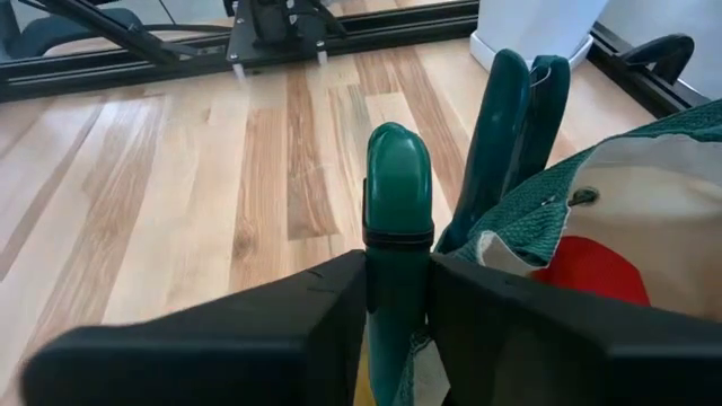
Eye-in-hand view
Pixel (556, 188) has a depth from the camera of 12.6 cm.
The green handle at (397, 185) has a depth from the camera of 9.5 cm.
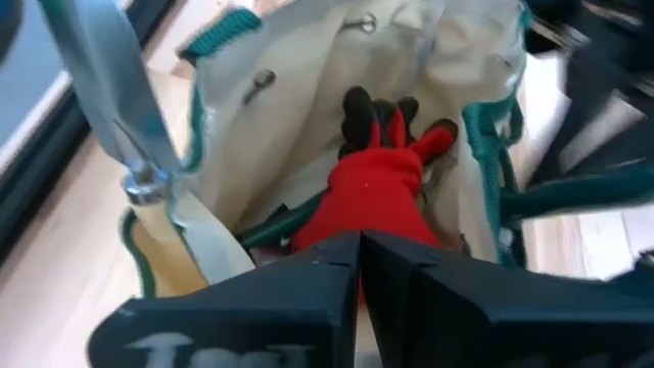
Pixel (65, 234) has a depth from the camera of 21.1 cm.
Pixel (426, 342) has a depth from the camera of 6.1 cm.
